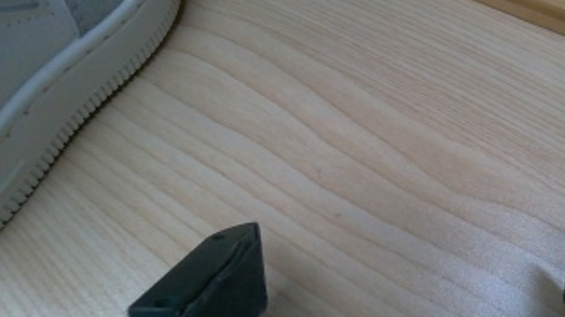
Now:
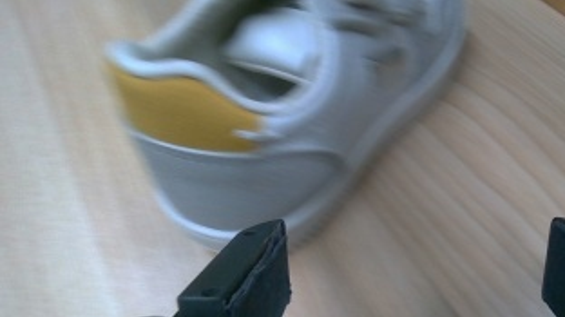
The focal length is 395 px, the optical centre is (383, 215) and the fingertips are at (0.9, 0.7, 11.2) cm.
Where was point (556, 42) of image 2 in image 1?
out of view
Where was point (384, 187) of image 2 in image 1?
[94, 160]
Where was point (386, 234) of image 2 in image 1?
[97, 212]
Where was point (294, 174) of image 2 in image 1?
out of view
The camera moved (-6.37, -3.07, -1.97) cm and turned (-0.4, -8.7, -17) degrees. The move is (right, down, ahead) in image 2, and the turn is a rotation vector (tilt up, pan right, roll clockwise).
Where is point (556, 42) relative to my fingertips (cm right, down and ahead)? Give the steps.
Match in image 1: out of view, so can't triangulate
Estimated depth ≈ 20.0 cm
Right of the camera = (x - centre x) · depth / focal length = (556 - 383) · 20.0 / 395 = 8.8 cm
Down from the camera = (y - centre y) · depth / focal length = (42 - 215) · 20.0 / 395 = -8.8 cm
Offset = (right, down, depth) - fingertips = (8.8, -8.8, 20.0) - (0.9, 0.7, 11.2) = (7.9, -9.5, 8.8) cm
Between the fingers? no
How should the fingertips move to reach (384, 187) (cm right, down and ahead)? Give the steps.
Match in image 1: (94, 160)
Lens distortion: small
With the camera's turn undone = (94, 160) rotated by (0.4, 8.7, 17) degrees = (202, 95)
Shift in x = 202 - 384 = -182 px
Pixels from centre = 202 - 383 = -181 px
Depth = (focal length · move right - pixels from centre · move ahead) / shift = (395 · (-6.37) - (-181) · (-1.97)) / (-182) = (-2516.15 - 356.57) / (-182) = -2872.72 / (-182) = 15.8 cm
Right of the camera = (x - centre x) · depth / focal length = (384 - 383) · 15.8 / 395 = 0.0 cm
Down from the camera = (y - centre y) · depth / focal length = (187 - 215) · 15.8 / 395 = -1.1 cm
Offset = (right, down, depth) - fingertips = (0.0, -1.1, 15.8) - (0.9, 0.7, 11.2) = (-0.9, -1.8, 4.6) cm
Between the fingers? no
